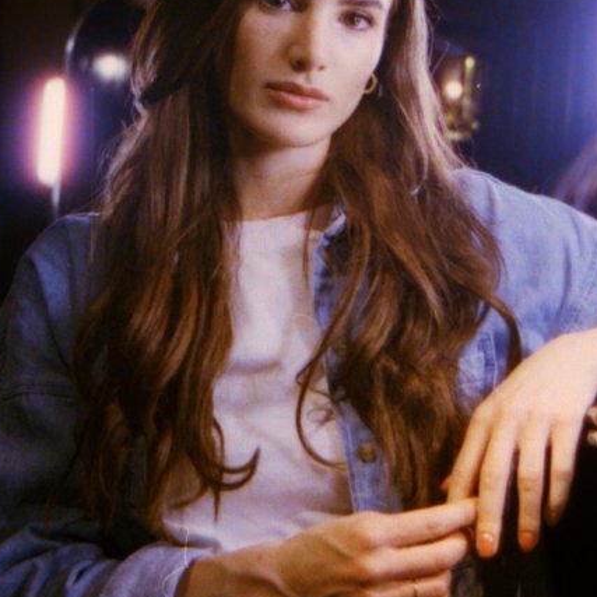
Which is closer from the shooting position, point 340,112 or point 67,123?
point 340,112

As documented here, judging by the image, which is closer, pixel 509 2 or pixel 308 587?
pixel 308 587

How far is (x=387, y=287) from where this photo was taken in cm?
122

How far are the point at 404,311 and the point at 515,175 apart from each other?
0.62m

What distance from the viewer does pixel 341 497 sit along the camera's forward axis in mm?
1170

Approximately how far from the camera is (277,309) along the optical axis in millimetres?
1222

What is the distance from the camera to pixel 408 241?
123 centimetres

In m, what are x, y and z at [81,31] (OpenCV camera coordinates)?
(-0.44, -0.55, 2.71)

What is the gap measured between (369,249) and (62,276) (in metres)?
0.28

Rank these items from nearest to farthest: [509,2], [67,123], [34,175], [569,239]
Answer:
[569,239] → [509,2] → [67,123] → [34,175]

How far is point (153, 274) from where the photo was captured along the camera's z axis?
122 centimetres

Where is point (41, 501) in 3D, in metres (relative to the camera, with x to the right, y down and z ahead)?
(-0.22, 0.18, 1.15)

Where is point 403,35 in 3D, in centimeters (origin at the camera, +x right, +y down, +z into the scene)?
(10, -25, 127)

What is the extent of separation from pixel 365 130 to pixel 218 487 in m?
0.38

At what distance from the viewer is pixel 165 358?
118cm

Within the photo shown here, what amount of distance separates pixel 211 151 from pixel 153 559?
16.0 inches

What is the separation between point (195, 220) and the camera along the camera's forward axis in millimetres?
1253

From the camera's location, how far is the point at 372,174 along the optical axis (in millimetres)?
1267

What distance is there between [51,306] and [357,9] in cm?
39

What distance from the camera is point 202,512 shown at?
115 cm

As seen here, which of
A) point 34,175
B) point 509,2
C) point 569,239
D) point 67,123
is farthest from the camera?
point 34,175

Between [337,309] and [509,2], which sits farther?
[509,2]

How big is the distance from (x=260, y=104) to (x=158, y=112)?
11 centimetres
